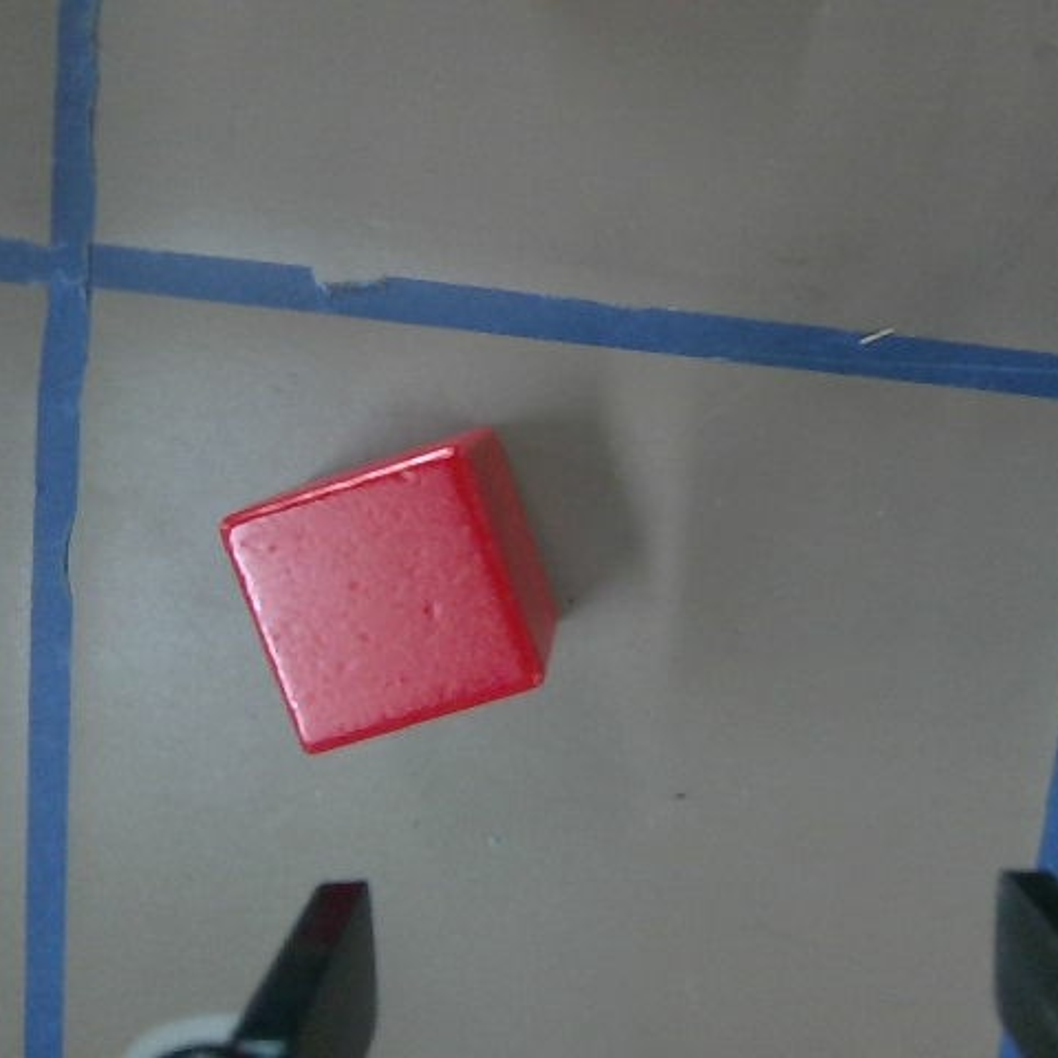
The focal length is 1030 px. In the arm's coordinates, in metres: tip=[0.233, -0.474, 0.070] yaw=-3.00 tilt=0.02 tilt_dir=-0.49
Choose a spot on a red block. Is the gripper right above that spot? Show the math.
Red block: pixel (393, 585)
Where the gripper would land: (658, 736)
Offset right in the image ≈ -0.050 m
Offset up in the image ≈ 0.045 m
Image right, in the arm's axes = (cos(yaw), sin(yaw)) = (cos(-3.00), sin(-3.00)) = (-0.990, -0.141)
Image up, in the arm's axes = (-sin(yaw), cos(yaw)) = (0.141, -0.990)
Move = offset right × image right + offset up × image up = -0.050 × (-0.990, -0.141) + 0.045 × (0.141, -0.990) = (0.056, -0.037) m
New position = tip + move = (0.233, -0.474) + (0.056, -0.037) = (0.289, -0.511) m
Length of the move = √(0.056² + (-0.037)²) = 0.067 m
Lined up (within 0.02 m)? 0.067 ≥ 0.02, so no
